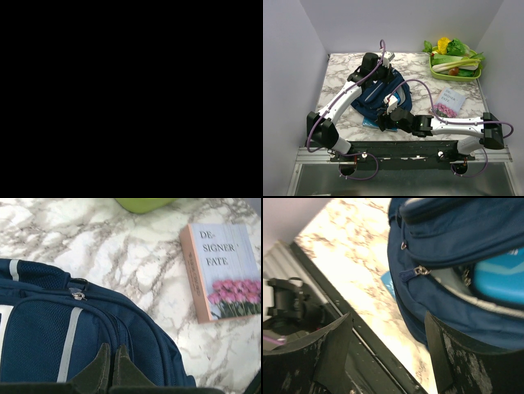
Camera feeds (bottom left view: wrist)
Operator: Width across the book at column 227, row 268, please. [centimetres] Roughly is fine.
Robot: 16 centimetres, roughly.
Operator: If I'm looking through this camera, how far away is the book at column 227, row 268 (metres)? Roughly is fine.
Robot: 0.43 metres, roughly.
